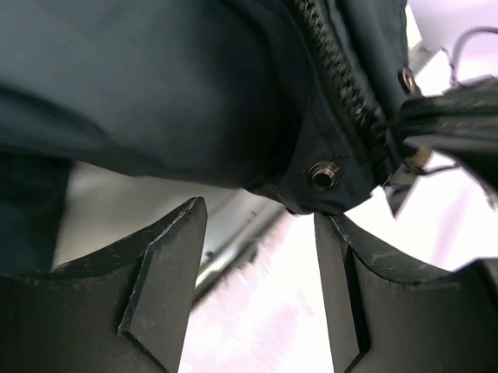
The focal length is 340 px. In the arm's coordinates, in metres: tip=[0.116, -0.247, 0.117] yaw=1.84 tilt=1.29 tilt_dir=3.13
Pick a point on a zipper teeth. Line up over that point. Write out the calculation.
Zipper teeth: pixel (363, 116)
Spot straight below the gripper: (259, 206)
Error right in the picture ≈ -0.011 m (measured parallel to the ground, though from here the point appears right of the landing spot)
Error up in the picture ≈ 0.019 m
Picture right, in the arm's axes = (cos(yaw), sin(yaw)) = (cos(1.84), sin(1.84)) = (-0.266, 0.964)
Picture up, in the arm's axes = (-sin(yaw), cos(yaw)) = (-0.964, -0.266)
Move = error right × picture right + error up × picture up = -0.011 × (-0.266, 0.964) + 0.019 × (-0.964, -0.266) = (-0.015, -0.016) m
Goal = tip + move = (0.116, -0.247) + (-0.015, -0.016) = (0.101, -0.263) m
Distance to move = √((-0.015)² + (-0.016)²) = 0.022 m
Lined up to begin with (within 0.02 m)? 0.022 ≥ 0.02, so no
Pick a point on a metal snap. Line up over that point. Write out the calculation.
Metal snap: pixel (325, 173)
Spot straight below the gripper: (259, 206)
Error right in the picture ≈ -0.011 m (measured parallel to the ground, though from here the point appears right of the landing spot)
Error up in the picture ≈ 0.004 m
Picture right, in the arm's axes = (cos(yaw), sin(yaw)) = (cos(1.84), sin(1.84)) = (-0.266, 0.964)
Picture up, in the arm's axes = (-sin(yaw), cos(yaw)) = (-0.964, -0.266)
Move = error right × picture right + error up × picture up = -0.011 × (-0.266, 0.964) + 0.004 × (-0.964, -0.266) = (-0.001, -0.012) m
Goal = tip + move = (0.116, -0.247) + (-0.001, -0.012) = (0.115, -0.259) m
Distance to move = √((-0.001)² + (-0.012)²) = 0.012 m
Lined up to begin with (within 0.02 m)? 0.012 < 0.02, so yes
